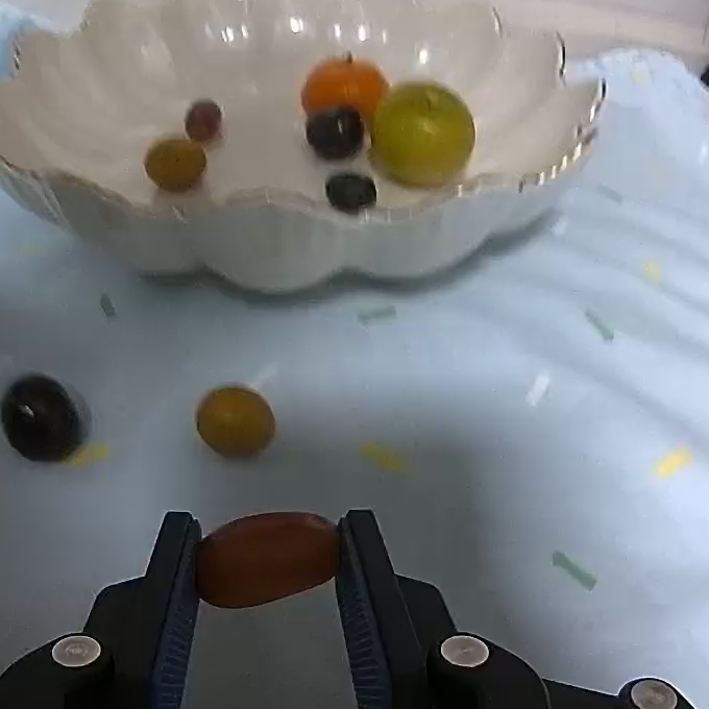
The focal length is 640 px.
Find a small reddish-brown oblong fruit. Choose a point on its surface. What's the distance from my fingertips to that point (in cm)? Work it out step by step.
Where the fingertips would meet: pixel (272, 532), depth ≈ 12.9 cm
Small reddish-brown oblong fruit: pixel (261, 558), depth ≈ 11.4 cm
Ahead = object depth − fingertip depth = 11.4 − 12.9 = -1.5 cm
Right of the fingertips ≈ -0.2 cm
Down from the fingertips ≈ 0.1 cm
Total distance = √(ahead² + right² + down²) = √((-1.5)² + (-0.2)² + 0.1²) = 1.5 cm
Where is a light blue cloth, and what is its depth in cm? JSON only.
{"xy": [643, 445], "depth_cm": 19.0}
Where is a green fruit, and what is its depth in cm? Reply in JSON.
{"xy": [423, 125], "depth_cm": 25.8}
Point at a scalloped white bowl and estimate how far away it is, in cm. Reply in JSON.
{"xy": [64, 135], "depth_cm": 29.5}
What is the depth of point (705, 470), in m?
0.180
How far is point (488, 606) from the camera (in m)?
0.158
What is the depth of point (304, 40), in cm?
36.3
